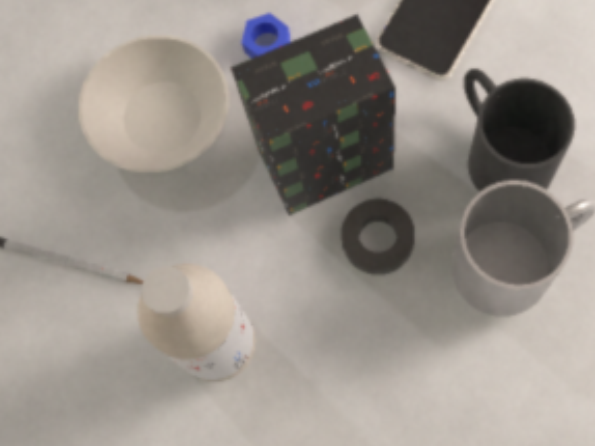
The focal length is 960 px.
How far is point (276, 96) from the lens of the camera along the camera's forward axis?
26.54 inches

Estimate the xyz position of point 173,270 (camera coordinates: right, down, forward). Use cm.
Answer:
(-7.8, 3.0, 61.7)

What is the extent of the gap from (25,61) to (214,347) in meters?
0.369

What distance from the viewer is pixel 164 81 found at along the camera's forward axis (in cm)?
86.6

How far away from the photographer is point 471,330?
0.780 m

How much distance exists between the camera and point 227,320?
26.08 inches

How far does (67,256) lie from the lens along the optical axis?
82.4 cm

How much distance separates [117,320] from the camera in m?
0.809

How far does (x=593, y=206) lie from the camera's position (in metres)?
0.723

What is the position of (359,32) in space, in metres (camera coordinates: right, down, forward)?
(0.045, -0.137, 0.684)

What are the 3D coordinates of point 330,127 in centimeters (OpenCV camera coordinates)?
(2.4, -6.8, 68.6)

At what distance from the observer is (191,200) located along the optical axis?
2.741 ft

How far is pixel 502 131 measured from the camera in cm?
82.5

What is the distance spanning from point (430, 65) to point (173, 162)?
24.1 cm
